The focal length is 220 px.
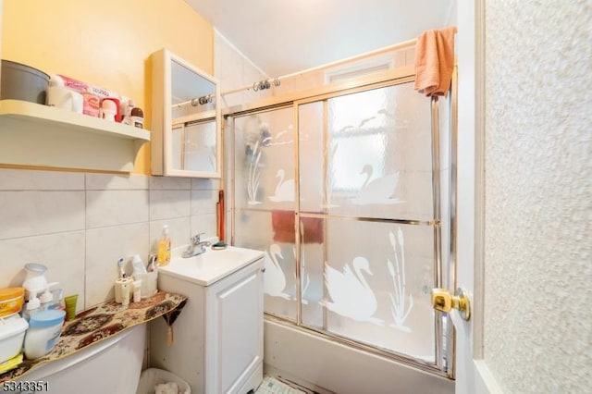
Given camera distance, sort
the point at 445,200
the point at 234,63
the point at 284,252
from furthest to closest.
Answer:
the point at 234,63 → the point at 284,252 → the point at 445,200

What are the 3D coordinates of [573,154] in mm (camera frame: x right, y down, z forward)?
(287, -43, 223)

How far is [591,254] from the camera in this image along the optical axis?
20 centimetres

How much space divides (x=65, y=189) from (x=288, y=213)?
112 centimetres

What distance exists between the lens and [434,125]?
3.68ft

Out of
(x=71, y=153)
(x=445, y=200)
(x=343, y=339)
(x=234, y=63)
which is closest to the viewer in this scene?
(x=71, y=153)

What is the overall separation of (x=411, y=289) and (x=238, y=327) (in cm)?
99

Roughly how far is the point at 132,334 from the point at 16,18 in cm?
129

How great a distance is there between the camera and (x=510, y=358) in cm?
32

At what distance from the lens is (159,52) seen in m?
1.22

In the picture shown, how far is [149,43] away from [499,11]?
159 centimetres

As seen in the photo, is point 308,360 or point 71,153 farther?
point 308,360

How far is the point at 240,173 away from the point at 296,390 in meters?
1.55

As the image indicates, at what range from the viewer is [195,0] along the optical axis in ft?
4.70

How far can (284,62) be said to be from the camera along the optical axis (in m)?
2.11

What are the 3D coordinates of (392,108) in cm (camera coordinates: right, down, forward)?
(54, -50, 122)

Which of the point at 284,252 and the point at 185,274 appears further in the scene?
the point at 284,252

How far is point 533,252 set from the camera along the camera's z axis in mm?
277

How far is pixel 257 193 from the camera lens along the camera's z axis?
166cm

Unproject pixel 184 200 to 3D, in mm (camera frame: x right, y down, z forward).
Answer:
(-731, 21, 1416)

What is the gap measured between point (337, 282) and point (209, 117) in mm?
1428

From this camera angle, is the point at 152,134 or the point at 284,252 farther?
the point at 284,252

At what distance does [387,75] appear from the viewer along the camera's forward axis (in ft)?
3.90
